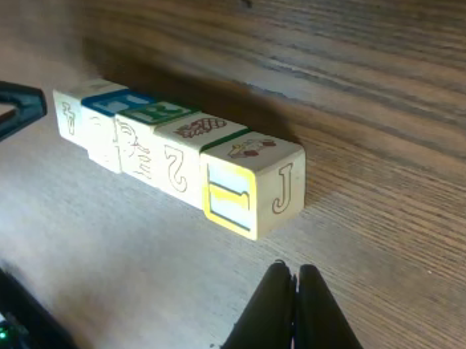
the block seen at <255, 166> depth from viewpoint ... 15.6 cm.
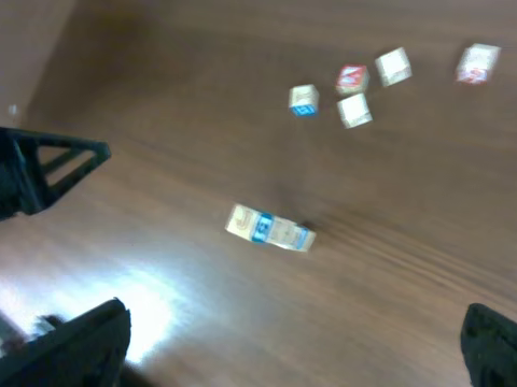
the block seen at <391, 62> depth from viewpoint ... 45.8 cm.
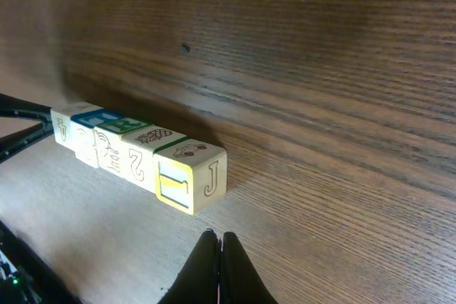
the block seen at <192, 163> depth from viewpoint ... 15.6 cm.
